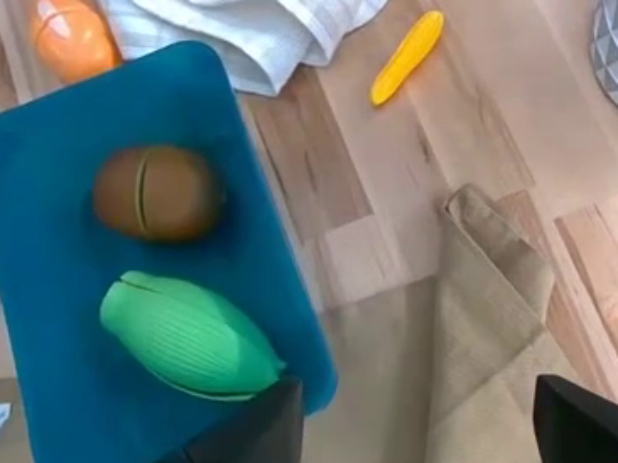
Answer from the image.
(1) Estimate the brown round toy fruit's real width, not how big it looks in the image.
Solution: 6.0 cm or so.
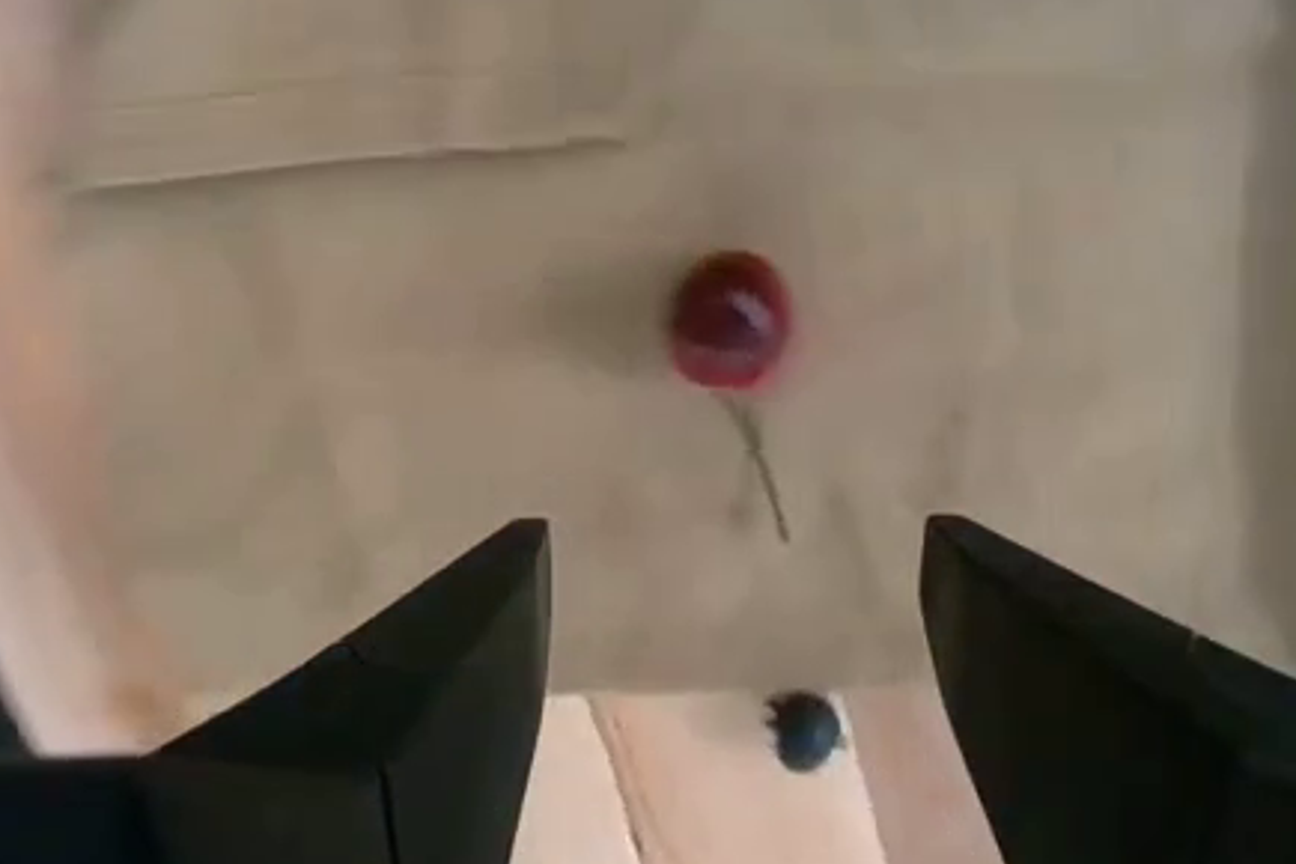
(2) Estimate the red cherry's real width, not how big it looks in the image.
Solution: 2.0 cm or so.
